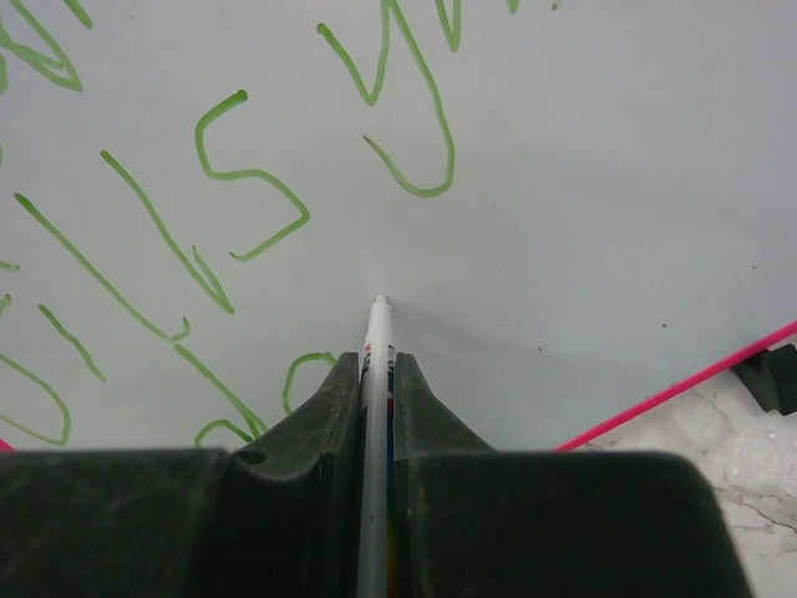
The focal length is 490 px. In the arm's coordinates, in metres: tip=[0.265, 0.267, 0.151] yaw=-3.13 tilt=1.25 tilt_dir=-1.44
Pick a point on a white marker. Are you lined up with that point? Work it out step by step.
White marker: at (380, 354)
Going straight down, the gripper lands at: (382, 366)
Gap right in the picture ≈ 0.001 m
Gap up in the picture ≈ 0.003 m
Picture right, in the arm's axes = (cos(yaw), sin(yaw)) = (cos(-3.13), sin(-3.13)) = (-1.000, -0.012)
Picture up, in the arm's axes = (-sin(yaw), cos(yaw)) = (0.012, -1.000)
Move = gap right * picture right + gap up * picture up = 0.001 * (-1.000, -0.012) + 0.003 * (0.012, -1.000) = (-0.001, -0.003) m
Target = tip + move = (0.265, 0.267) + (-0.001, -0.003) = (0.264, 0.264) m
Distance to move = sqrt((-0.001)^2 + (-0.003)^2) = 0.003 m
Lined up (within 0.02 m)? 0.003 < 0.02, so yes
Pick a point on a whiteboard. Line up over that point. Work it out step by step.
Whiteboard: at (561, 186)
Going straight down, the gripper lands at: (382, 366)
Gap right in the picture ≈ 0.060 m
Gap up in the picture ≈ 0.066 m
Picture right, in the arm's axes = (cos(yaw), sin(yaw)) = (cos(-3.13), sin(-3.13)) = (-1.000, -0.012)
Picture up, in the arm's axes = (-sin(yaw), cos(yaw)) = (0.012, -1.000)
Move = gap right * picture right + gap up * picture up = 0.060 * (-1.000, -0.012) + 0.066 * (0.012, -1.000) = (-0.059, -0.067) m
Target = tip + move = (0.265, 0.267) + (-0.059, -0.067) = (0.206, 0.200) m
Distance to move = sqrt((-0.059)^2 + (-0.067)^2) = 0.089 m
Already lined up (within 0.02 m)? 0.089 >= 0.02, so no
